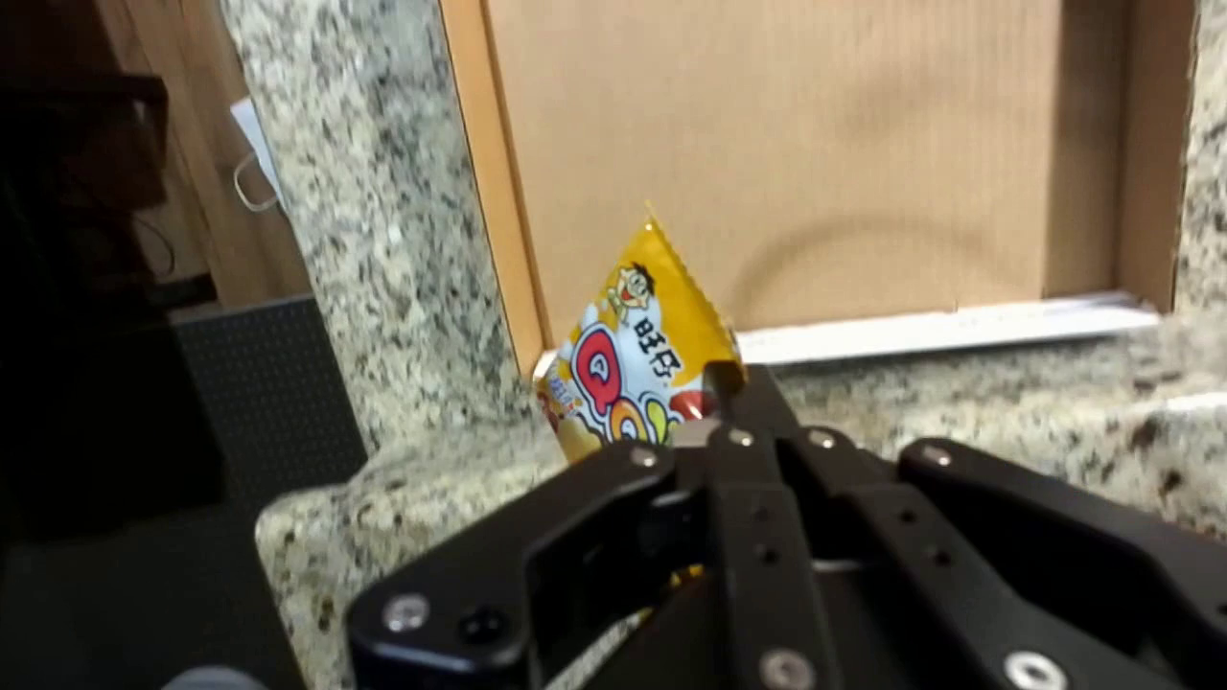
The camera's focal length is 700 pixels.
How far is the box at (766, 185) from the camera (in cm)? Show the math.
True span: about 33.3 cm
Edges: (477, 185), (1181, 185)
Span in pixels = 1181 - 477 = 704 px
Depth = focal length * true span / span in pixels = 700 * 33.3 / 704 = 33.1 cm
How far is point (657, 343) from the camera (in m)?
0.174
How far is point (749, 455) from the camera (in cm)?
12.5
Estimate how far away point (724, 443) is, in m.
0.128
